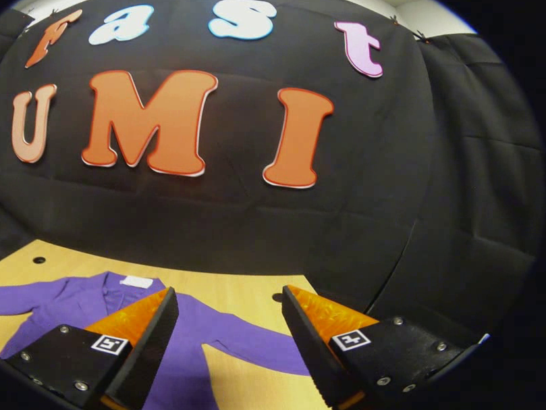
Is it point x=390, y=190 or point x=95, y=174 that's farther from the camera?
Point x=390, y=190
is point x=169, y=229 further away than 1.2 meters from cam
No
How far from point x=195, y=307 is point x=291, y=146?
About 0.546 meters
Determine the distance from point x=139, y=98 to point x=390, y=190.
About 0.834 meters
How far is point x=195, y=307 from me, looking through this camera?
About 0.492 meters
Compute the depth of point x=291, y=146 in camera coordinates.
About 0.553 meters
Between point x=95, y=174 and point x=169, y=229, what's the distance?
About 0.288 meters
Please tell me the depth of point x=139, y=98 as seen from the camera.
About 0.391 meters
